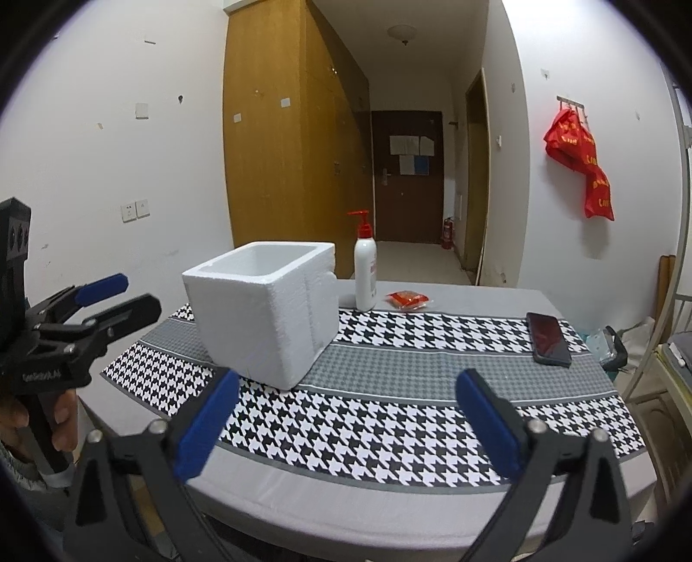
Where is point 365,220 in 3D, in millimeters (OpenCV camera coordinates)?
(36, -141, 496)

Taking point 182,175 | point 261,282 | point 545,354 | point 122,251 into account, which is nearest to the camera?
point 261,282

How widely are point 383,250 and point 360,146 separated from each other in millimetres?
1457

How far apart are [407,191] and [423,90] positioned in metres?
1.653

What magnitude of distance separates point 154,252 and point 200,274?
3.689 feet

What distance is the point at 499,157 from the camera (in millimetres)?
1456

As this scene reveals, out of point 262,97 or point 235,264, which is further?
point 262,97

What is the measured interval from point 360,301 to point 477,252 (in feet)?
8.625

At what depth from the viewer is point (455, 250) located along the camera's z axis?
340.5cm

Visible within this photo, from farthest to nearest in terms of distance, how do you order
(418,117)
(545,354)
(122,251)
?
(418,117) → (122,251) → (545,354)

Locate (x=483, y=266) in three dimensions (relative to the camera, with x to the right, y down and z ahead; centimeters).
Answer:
(116.2, -23.5, 202.8)

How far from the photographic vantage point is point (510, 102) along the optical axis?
103.9cm

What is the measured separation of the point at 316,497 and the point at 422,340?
1.020ft

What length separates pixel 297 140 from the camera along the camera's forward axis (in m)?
1.361

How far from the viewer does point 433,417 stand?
0.288 m

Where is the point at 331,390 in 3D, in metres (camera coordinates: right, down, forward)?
(-0.021, 0.131, 0.345)

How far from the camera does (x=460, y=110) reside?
8.012ft

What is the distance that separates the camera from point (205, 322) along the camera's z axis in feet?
1.141

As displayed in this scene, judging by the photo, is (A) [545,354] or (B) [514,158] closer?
(A) [545,354]

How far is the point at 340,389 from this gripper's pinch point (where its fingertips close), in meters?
0.236

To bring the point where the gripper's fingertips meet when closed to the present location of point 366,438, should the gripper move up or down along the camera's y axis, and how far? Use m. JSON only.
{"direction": "down", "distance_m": 0.128}

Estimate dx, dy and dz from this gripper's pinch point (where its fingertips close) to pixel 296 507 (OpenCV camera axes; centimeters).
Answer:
(-4.9, 16.8, 6.1)

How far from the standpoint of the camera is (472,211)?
8.382ft

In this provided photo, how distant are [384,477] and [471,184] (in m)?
2.901

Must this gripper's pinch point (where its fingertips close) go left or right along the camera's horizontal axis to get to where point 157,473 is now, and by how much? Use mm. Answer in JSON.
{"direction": "left", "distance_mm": 51}

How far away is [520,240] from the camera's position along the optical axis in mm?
1236

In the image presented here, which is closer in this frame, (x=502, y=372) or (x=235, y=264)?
(x=502, y=372)
